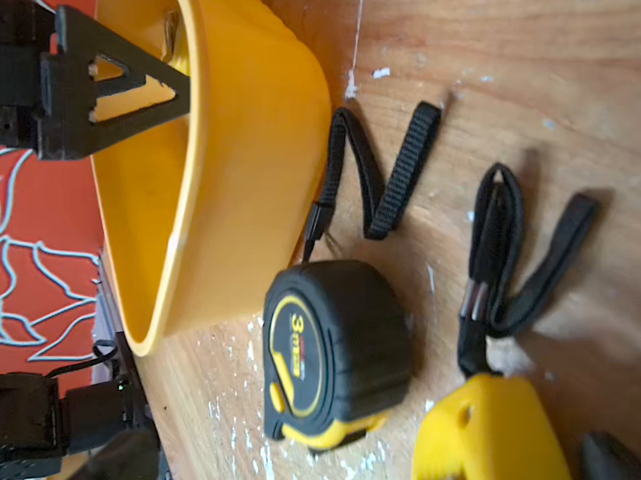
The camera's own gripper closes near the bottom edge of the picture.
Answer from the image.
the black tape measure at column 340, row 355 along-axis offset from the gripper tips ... 1.5in
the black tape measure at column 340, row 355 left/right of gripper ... left
